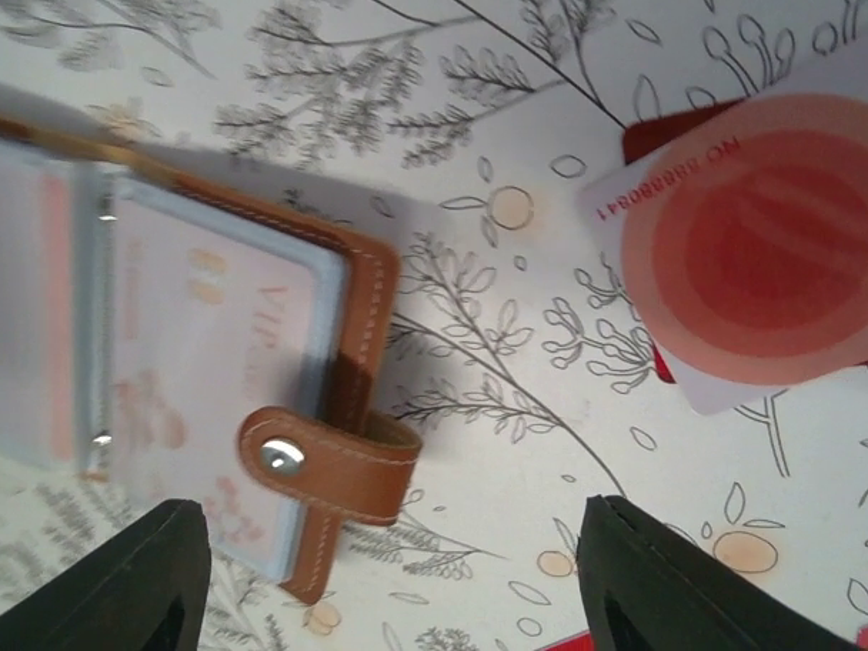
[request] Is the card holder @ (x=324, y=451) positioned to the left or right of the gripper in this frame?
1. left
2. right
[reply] 1
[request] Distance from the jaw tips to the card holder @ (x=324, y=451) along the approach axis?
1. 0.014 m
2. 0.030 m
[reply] 2
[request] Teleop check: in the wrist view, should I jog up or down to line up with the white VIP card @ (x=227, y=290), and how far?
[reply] up by 0.018 m
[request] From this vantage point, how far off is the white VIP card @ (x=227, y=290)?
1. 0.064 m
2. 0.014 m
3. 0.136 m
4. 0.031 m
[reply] 3
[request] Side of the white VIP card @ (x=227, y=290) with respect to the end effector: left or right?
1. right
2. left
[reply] 2
